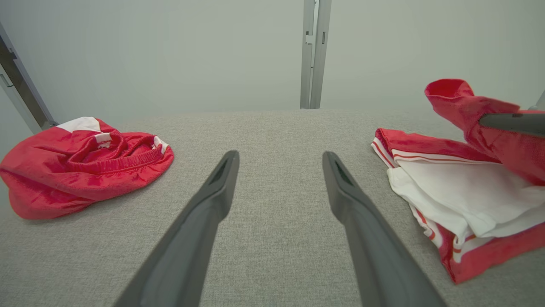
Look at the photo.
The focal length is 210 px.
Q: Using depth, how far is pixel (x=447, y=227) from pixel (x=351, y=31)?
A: About 26.1 in.
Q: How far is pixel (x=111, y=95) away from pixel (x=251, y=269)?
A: Roughly 34.4 in.
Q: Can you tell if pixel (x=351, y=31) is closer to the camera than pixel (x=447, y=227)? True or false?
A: False.
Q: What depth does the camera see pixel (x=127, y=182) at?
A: Maybe 9.8 in.
